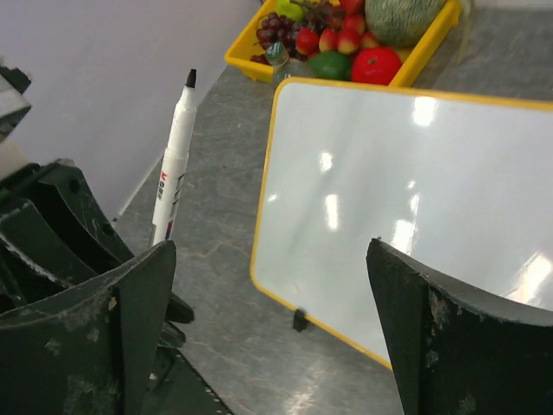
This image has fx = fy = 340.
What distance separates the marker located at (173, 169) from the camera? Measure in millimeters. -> 146 mm
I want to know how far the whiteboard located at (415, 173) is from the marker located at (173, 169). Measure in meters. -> 0.243 m
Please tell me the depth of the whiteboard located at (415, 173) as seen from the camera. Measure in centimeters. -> 31.4 cm
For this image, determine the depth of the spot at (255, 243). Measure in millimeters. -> 463 mm
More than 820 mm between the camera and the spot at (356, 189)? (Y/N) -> N
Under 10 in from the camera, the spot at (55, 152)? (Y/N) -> N
